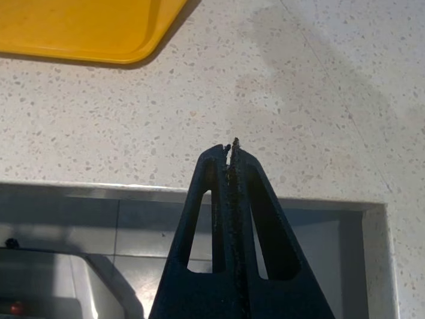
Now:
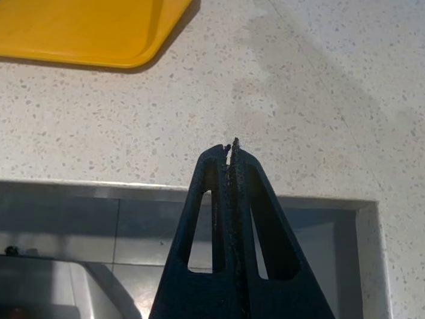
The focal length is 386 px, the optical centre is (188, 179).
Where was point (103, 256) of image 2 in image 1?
[104, 247]
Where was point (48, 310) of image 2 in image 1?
[49, 303]
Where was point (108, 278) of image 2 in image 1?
[109, 270]
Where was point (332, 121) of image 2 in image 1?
[339, 119]
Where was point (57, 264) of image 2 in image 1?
[57, 257]
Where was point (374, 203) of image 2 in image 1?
[383, 205]
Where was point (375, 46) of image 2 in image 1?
[385, 40]
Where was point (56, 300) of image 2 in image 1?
[56, 293]
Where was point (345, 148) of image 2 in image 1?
[353, 147]
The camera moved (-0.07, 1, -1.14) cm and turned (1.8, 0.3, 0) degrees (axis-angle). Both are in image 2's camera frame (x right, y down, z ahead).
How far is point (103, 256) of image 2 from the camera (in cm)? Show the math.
Match in image 1: (104, 247)
Lens distortion: small
With the camera's turn undone = (104, 247) rotated by (-1.8, -0.3, 0) degrees = (101, 260)
Shift in y = 260 - 256 = 4 px, too small to triangulate
Depth by eye ~ 112.2 cm
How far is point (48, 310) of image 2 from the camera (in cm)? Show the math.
Match in image 1: (49, 303)
Lens distortion: small
With the camera's turn undone = (49, 303) rotated by (-1.8, -0.3, 0) degrees = (45, 317)
Shift in y = 317 - 310 = 7 px, too small to triangulate
Depth by eye ~ 83.8 cm
